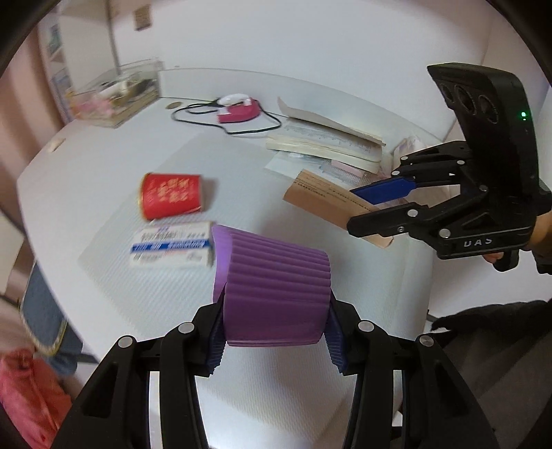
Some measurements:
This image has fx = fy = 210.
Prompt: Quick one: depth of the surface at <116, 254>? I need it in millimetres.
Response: 241

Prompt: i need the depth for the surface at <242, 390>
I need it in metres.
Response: 0.177

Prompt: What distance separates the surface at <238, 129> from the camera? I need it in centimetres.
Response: 39.1

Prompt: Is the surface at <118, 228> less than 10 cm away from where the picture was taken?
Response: no

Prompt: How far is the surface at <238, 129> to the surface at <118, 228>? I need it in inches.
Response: 11.6

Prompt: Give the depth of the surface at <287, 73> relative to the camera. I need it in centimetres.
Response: 35.2

